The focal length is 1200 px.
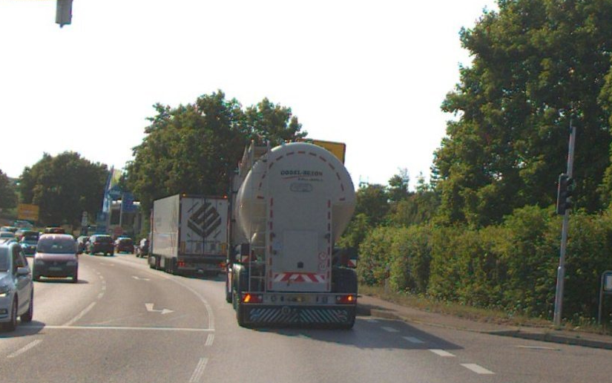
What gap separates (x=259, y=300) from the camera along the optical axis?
81.3ft

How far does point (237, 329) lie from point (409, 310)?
769 centimetres

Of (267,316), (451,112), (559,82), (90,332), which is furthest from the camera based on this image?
(451,112)

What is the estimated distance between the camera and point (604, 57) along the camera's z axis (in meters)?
35.9

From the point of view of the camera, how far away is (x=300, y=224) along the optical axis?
25.0 m

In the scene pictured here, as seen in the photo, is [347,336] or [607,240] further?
[607,240]

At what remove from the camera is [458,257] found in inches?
1319

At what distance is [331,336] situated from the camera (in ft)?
75.6

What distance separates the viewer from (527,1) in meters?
39.5

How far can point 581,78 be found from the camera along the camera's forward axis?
36.2 metres

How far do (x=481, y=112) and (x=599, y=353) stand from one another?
19032mm

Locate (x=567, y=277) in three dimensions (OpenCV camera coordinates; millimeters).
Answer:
(6161, 1923, 27829)

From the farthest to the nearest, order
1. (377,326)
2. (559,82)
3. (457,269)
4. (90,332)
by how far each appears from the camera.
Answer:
(559,82), (457,269), (377,326), (90,332)

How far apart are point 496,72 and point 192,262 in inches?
1041

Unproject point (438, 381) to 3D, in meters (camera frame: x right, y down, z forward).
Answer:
(1.68, 2.30, 15.08)

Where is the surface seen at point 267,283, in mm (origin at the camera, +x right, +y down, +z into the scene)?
(-793, 1818, 24833)

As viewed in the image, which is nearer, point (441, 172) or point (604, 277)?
point (604, 277)

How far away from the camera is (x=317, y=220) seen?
2505 centimetres

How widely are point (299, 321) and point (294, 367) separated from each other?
8.20 m

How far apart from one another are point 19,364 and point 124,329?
690 centimetres

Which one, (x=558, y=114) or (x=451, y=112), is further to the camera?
(x=451, y=112)

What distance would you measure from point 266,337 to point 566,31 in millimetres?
18157

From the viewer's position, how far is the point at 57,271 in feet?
160
